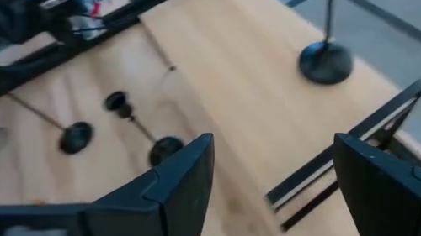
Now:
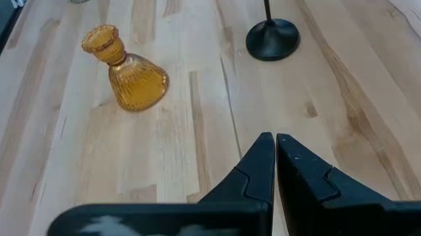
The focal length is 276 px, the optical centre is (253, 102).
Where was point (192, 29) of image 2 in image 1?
[103, 160]
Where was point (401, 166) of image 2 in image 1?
[262, 229]
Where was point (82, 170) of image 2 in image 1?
out of view
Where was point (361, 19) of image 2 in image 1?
hidden
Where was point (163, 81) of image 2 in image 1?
hidden
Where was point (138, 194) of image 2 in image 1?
out of view
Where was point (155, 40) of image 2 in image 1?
[74, 178]
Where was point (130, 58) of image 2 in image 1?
hidden
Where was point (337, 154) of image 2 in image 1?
[224, 234]
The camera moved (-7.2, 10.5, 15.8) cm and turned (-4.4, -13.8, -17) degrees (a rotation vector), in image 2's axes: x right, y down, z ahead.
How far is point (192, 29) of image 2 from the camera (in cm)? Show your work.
Same point in image 1: (103, 160)
Lens distortion: small
Without the rotation = (103, 160) rotated by (4.4, 13.8, 17) degrees = (174, 102)
Disparity in y = 102 - 29 = 73 px
Pixels from centre = 102 - 102 = 0 px
Depth = (focal length * move down - pixels from centre * move ahead) / disparity = (276 * 10.5 - 0 * 15.8) / 73 = (2898 - 0) / 73 = 2898 / 73 = 39.7 cm
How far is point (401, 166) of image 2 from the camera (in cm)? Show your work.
Same point in image 1: (262, 229)
Lens distortion: small
Without the rotation = (262, 229) rotated by (4.4, 13.8, 17) degrees = (293, 214)
Disparity in x = 293 - 401 = -108 px
Pixels from centre = 293 - 253 = 40 px
Depth = (focal length * move right - pixels from centre * move ahead) / disparity = (276 * (-7.2) - 40 * 15.8) / (-108) = (-1987.2 - 632) / (-108) = -2619.2 / (-108) = 24.3 cm
